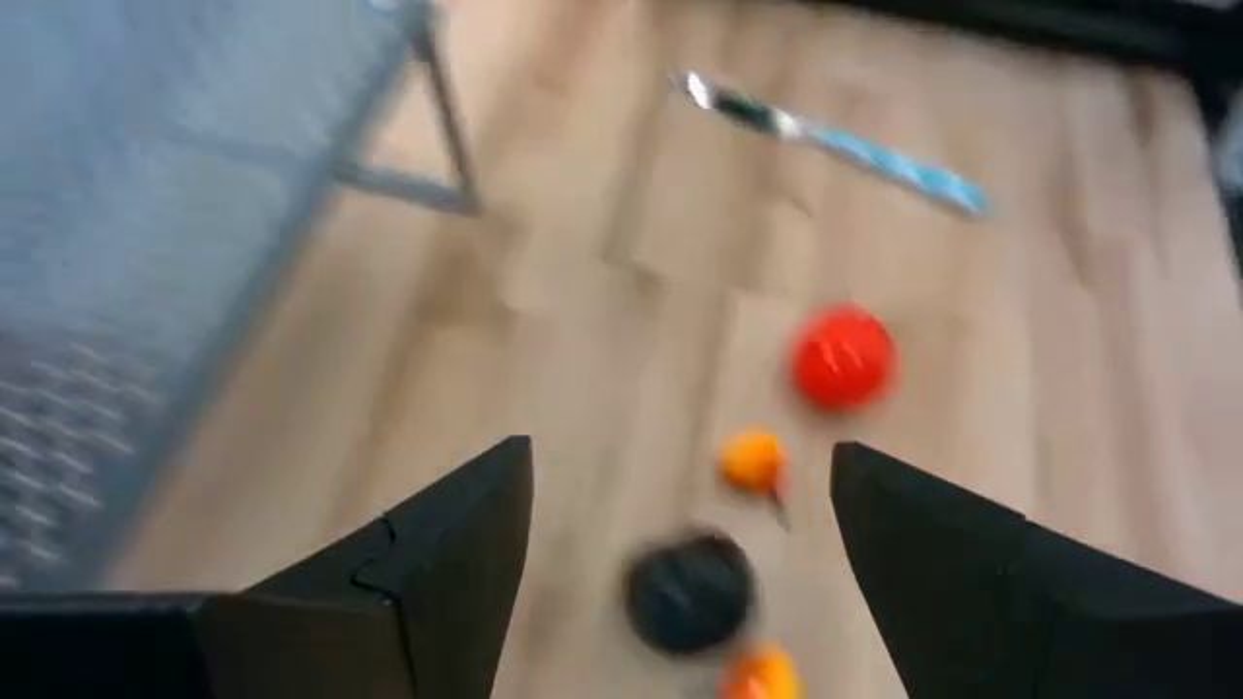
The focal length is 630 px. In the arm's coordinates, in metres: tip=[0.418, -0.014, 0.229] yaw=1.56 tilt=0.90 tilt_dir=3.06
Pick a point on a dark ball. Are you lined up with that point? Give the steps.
Dark ball: pixel (688, 579)
Going straight down, the gripper lands at: (613, 633)
Offset right in the image ≈ 0.027 m
Offset up in the image ≈ 0.013 m
Image right, in the arm's axes = (cos(yaw), sin(yaw)) = (cos(1.56), sin(1.56)) = (0.011, 1.000)
Image up, in the arm's axes = (-sin(yaw), cos(yaw)) = (-1.000, 0.011)
Move = offset right × image right + offset up × image up = 0.027 × (0.011, 1.000) + 0.013 × (-1.000, 0.011) = (-0.013, 0.027) m
Goal = tip + move = (0.418, -0.014) + (-0.013, 0.027) = (0.405, 0.013) m
Length of the move = √((-0.013)² + 0.027²) = 0.030 m
Lined up (within 0.02 m)? 0.030 ≥ 0.02, so no
